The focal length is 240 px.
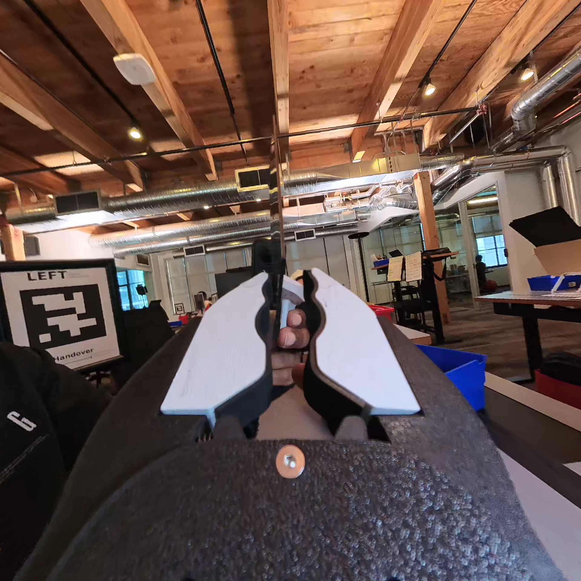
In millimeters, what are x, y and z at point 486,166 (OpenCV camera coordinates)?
(3043, -1917, 3780)

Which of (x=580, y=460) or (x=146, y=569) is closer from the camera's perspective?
(x=146, y=569)

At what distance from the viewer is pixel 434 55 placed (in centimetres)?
281.2

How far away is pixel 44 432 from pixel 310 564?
44.3cm

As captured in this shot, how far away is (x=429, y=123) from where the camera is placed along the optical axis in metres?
3.927

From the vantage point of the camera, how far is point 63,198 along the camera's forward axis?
3568mm

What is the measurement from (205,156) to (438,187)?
13.100 feet

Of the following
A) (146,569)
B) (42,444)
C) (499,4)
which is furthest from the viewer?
(499,4)

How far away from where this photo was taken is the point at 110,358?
704mm

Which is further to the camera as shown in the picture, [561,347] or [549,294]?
[561,347]

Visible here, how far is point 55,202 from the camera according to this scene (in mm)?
3555

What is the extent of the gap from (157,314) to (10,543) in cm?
110.9

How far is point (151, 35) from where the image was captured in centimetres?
217.7

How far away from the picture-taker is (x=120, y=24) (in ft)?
6.002

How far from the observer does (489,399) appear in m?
0.507

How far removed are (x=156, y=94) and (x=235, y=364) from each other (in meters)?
3.289

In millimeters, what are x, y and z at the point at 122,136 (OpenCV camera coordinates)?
(-2261, -2074, 3273)
